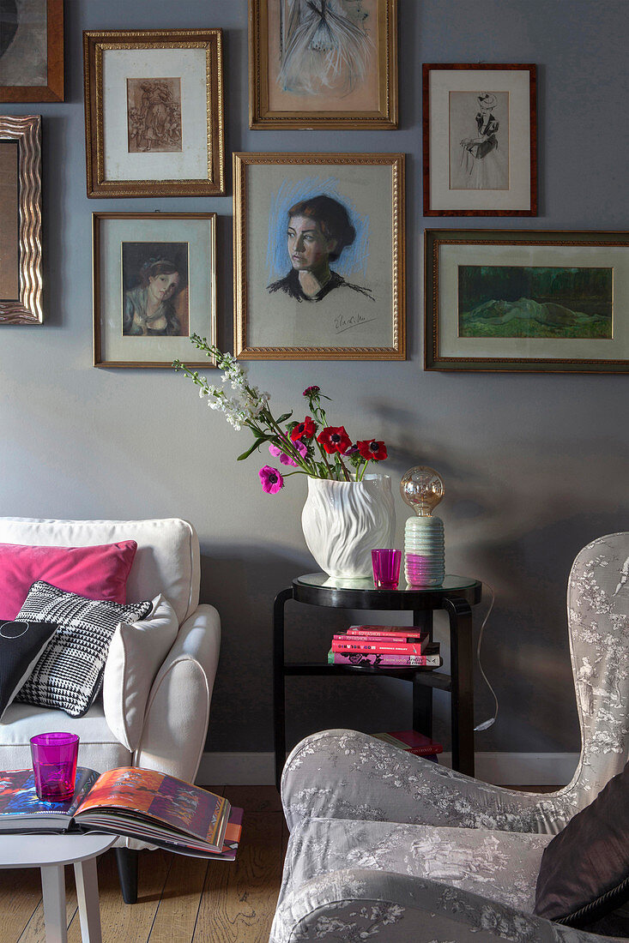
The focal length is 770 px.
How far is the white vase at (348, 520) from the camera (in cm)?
226.4
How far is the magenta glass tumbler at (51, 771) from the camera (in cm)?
116.1
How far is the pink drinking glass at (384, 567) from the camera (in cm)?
214.6
